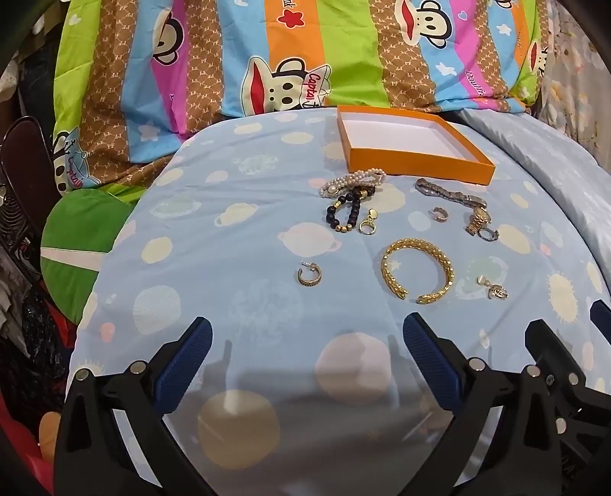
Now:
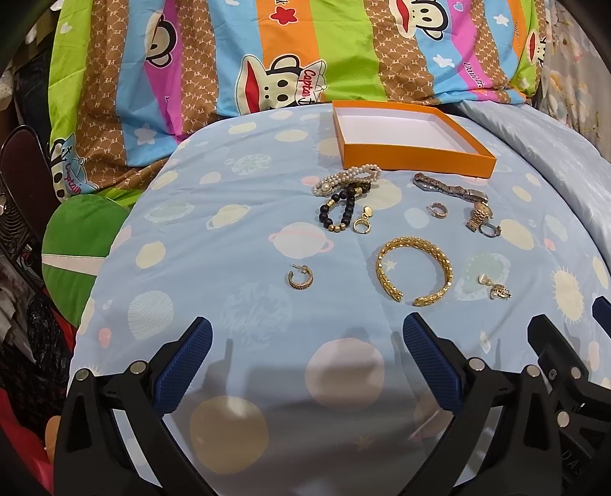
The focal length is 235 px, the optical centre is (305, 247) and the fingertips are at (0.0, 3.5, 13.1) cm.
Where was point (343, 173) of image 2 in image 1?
[349, 176]
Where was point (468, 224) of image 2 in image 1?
[468, 229]
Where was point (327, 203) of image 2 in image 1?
[334, 204]
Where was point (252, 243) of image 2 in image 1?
[260, 241]
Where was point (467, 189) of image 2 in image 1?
[467, 195]
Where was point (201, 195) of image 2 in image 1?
[207, 192]
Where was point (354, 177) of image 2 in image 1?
[359, 180]
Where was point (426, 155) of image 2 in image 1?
[428, 162]
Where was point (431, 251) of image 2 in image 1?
[433, 252]
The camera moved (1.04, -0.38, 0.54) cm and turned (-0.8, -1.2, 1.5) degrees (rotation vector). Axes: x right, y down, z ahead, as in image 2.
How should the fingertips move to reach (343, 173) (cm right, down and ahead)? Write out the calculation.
Match in image 1: (349, 176)
Lens distortion: small
With the camera's turn undone = (349, 176) rotated by (0.8, 1.2, -1.5) degrees = (352, 171)
Disparity in x = 352 − 343 = 9 px, too small to triangulate
Estimated depth ≈ 22.0 cm
Right of the camera ≈ 3.7 cm
Down from the camera ≈ -7.3 cm
Offset = (right, down, depth) − fingertips = (3.7, -7.3, 22.0) − (0.0, 3.5, 13.1) = (3.7, -10.8, 8.9) cm
Between the fingers? no
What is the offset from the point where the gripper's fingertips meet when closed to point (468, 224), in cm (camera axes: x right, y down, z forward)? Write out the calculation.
Match in image 1: (468, 229)
Lens distortion: too large to triangulate
Estimated depth ≈ 18.1 cm
Right of the camera ≈ 15.3 cm
Down from the camera ≈ -2.2 cm
Offset = (right, down, depth) − fingertips = (15.3, -2.2, 18.1) − (0.0, 3.5, 13.1) = (15.3, -5.7, 5.0) cm
Between the fingers? no
